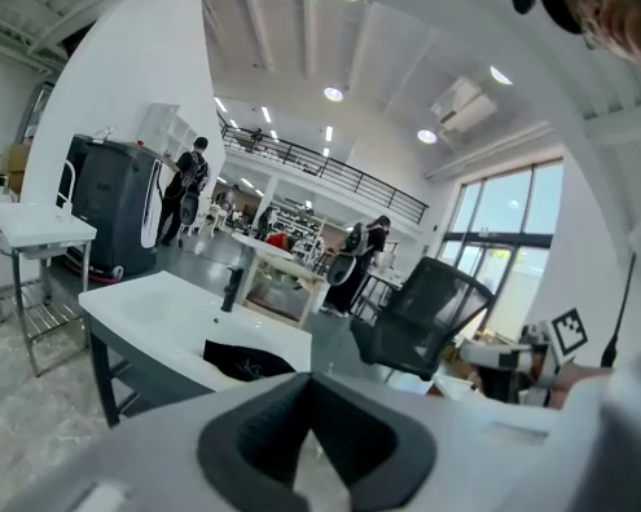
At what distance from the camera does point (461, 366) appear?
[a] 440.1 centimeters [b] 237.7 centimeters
[b]
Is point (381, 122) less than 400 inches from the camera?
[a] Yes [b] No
[a]
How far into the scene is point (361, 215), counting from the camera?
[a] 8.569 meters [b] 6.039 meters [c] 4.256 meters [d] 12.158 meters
[b]
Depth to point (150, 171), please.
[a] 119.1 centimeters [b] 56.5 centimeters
[a]
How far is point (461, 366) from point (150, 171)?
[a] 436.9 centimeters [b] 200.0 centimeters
[a]
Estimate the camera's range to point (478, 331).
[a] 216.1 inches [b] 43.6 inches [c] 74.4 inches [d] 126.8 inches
[d]
